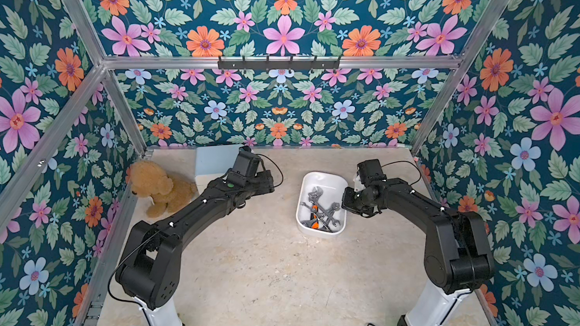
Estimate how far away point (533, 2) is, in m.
0.724
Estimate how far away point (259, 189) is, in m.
0.820
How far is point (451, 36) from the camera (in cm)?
89.4
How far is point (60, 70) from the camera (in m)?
0.796
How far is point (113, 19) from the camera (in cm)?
86.1
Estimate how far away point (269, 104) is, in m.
1.108
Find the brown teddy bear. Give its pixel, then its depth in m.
(145, 178), 0.897 m
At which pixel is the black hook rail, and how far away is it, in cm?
(243, 65), 94.8 cm
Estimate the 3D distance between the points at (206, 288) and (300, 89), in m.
0.752
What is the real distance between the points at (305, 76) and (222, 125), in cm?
38.8
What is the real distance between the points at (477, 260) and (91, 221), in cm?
103.9
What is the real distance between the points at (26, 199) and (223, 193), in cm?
48.4
